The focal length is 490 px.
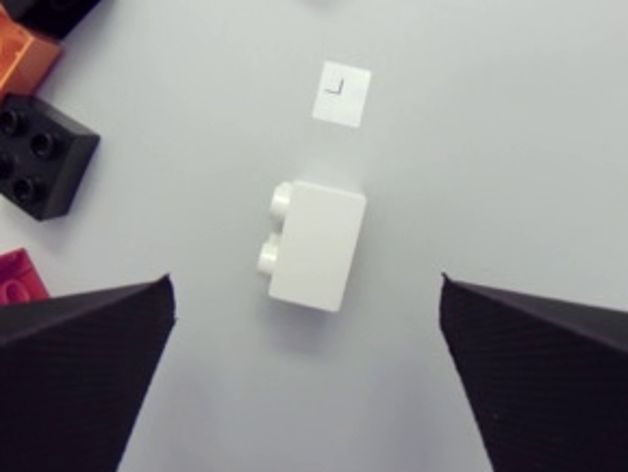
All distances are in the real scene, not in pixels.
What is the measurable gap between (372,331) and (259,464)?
6.9 cm

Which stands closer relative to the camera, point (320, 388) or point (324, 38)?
point (324, 38)

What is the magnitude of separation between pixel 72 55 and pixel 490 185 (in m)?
0.148

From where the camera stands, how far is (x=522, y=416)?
0.077m

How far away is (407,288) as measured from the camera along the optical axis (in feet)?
0.522

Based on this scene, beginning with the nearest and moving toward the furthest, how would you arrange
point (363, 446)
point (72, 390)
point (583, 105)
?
point (72, 390) < point (583, 105) < point (363, 446)

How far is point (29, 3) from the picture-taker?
4.55 inches

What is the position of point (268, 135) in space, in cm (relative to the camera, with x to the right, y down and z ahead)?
(-1.4, -3.1, 15.1)

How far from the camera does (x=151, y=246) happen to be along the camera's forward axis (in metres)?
0.159

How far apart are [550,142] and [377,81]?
62 mm

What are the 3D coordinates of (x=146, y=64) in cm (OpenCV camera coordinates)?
(-5.5, -5.5, 14.8)

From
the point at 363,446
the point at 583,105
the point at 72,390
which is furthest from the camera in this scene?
the point at 363,446

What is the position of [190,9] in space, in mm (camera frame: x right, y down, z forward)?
(-41, -73, 144)

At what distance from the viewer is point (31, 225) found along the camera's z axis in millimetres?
159

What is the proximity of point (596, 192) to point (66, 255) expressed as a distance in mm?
188

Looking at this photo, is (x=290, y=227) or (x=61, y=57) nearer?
(x=290, y=227)

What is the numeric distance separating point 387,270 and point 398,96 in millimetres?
56

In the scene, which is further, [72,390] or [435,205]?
[435,205]

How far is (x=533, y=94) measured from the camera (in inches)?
5.76

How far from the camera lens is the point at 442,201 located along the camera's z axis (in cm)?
15.4

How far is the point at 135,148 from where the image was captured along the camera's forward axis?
0.153 metres

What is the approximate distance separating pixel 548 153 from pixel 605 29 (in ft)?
0.168

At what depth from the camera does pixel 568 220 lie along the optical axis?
0.504 feet
